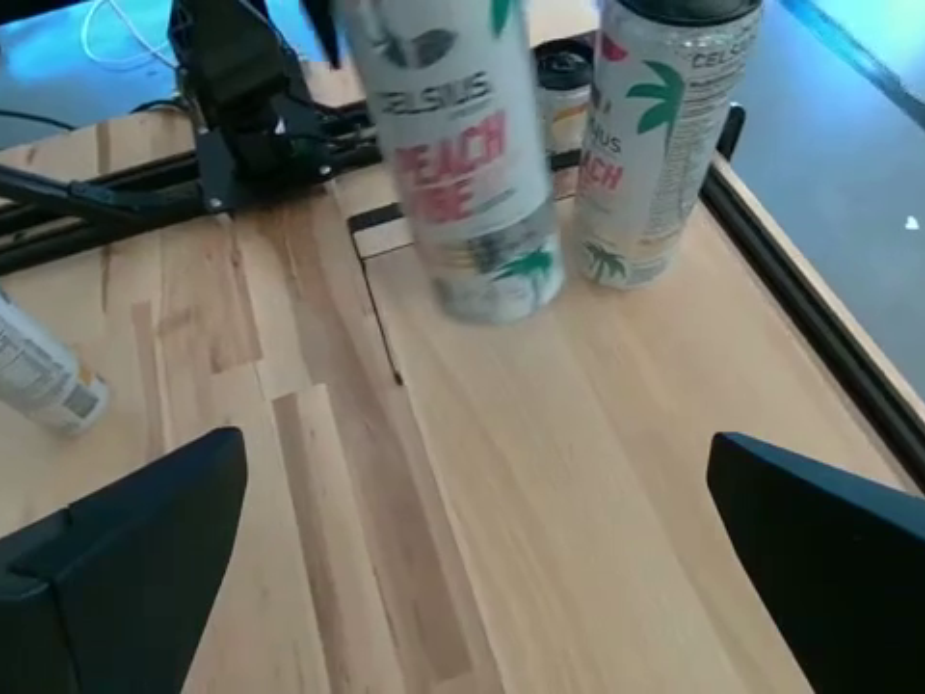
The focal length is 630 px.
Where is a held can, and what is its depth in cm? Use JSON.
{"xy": [461, 155], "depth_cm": 20.1}
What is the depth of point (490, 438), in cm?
30.4
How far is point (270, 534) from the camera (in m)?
0.440
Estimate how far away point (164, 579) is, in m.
0.078
